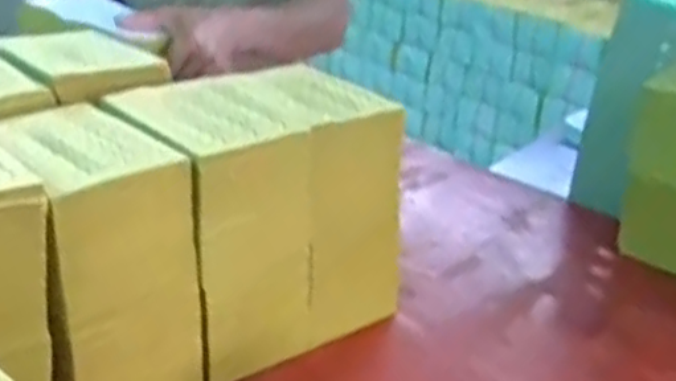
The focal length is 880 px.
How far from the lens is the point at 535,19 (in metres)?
2.31

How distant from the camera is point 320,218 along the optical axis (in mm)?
785

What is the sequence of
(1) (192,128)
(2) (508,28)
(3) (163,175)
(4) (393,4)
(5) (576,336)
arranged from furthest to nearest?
(4) (393,4) → (2) (508,28) → (5) (576,336) → (1) (192,128) → (3) (163,175)

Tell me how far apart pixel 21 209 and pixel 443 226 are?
23.63 inches

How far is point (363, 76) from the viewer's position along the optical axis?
2.80m

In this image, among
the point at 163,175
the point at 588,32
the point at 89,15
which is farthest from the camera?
the point at 588,32

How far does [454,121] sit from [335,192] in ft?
6.25

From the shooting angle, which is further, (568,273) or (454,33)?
(454,33)

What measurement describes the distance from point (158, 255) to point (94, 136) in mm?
107

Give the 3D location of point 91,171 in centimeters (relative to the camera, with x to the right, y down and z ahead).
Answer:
(-18.0, -1.4, 64.9)

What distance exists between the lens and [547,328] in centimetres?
90.0

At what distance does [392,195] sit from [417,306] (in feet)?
0.53

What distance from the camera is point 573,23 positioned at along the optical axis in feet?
7.24

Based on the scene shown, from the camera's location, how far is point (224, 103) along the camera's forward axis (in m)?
0.78

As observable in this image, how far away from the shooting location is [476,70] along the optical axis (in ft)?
8.33

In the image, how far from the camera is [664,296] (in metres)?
0.97

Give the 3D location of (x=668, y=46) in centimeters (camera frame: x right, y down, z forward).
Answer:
(38.3, -16.6, 101.1)

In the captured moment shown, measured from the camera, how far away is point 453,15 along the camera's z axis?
2.56 meters

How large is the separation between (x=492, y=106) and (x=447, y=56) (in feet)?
0.71

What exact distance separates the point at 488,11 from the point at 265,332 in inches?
73.43

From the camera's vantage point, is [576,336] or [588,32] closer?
[576,336]

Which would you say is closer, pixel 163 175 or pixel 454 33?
pixel 163 175

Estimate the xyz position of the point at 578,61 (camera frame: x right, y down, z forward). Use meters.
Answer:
(0.612, -0.328, 2.223)
